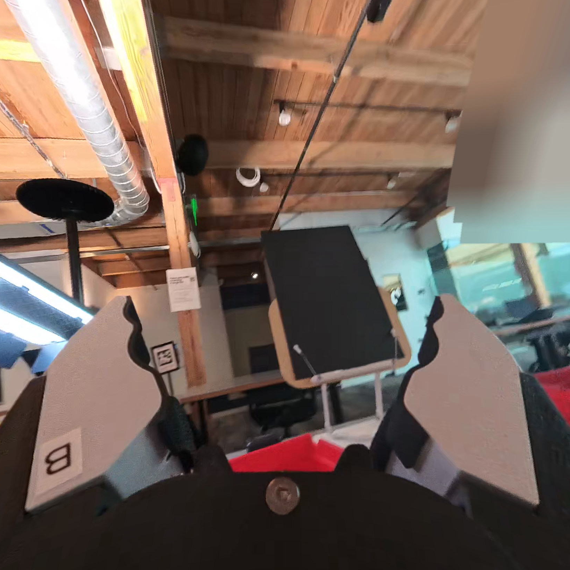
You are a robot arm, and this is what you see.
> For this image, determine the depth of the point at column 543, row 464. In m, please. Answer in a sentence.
Measured from the camera, the point at column 543, row 464 is 0.055m away.
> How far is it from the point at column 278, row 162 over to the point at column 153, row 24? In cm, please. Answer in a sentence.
Between the point at column 278, row 162 and the point at column 153, row 24, the distance is 177.0cm.
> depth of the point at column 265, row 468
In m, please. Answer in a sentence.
Looking through the camera, the point at column 265, row 468 is about 0.379m away.
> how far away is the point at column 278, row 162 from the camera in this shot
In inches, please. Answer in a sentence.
The point at column 278, row 162 appears at a camera distance of 140.7in.
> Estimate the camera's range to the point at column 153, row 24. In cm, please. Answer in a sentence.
The camera sees the point at column 153, row 24 at a depth of 202.0cm.
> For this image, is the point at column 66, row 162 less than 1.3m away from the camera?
no
